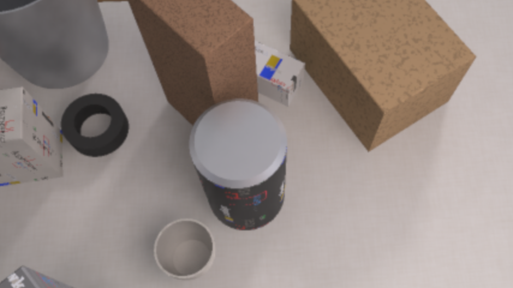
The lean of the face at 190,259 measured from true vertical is 90°.
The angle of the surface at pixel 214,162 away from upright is 90°.
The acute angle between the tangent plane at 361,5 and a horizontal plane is 0°.
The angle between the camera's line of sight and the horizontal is 67°.
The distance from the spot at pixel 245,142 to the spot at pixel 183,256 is 14 cm.
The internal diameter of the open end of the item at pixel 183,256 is 4 cm.
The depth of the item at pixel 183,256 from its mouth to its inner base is 4 cm.
